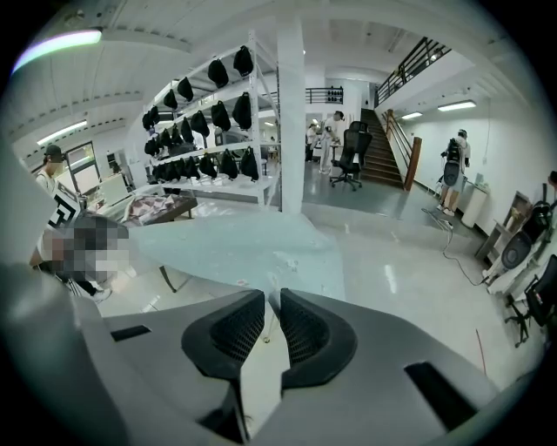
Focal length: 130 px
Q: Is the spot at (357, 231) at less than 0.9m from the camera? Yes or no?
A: no
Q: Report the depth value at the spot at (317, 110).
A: 4.26m
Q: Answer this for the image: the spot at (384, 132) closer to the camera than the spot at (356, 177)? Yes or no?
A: no
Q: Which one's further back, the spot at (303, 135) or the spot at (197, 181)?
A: the spot at (197, 181)
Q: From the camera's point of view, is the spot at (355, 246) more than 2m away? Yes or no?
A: no
